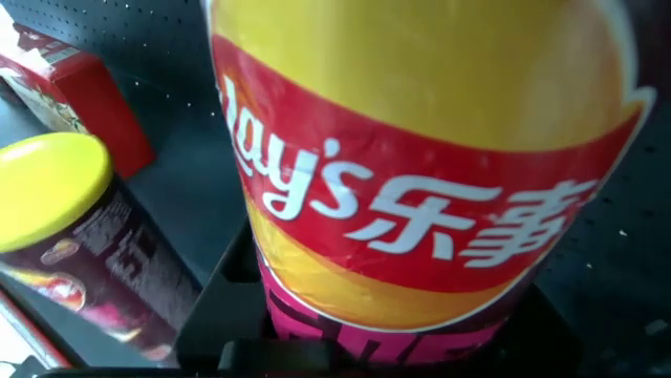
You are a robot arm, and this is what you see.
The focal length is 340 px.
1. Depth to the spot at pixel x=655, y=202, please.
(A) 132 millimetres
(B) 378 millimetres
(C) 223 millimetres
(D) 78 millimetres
C
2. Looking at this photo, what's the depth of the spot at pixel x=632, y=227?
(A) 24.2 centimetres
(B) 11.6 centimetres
A
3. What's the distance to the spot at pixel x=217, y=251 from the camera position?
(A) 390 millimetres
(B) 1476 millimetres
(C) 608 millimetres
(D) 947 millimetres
A
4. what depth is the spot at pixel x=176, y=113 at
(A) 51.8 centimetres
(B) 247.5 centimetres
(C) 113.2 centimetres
A
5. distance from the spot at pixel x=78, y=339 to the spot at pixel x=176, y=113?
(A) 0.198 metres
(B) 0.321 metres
B
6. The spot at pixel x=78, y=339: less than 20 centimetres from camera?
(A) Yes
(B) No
B
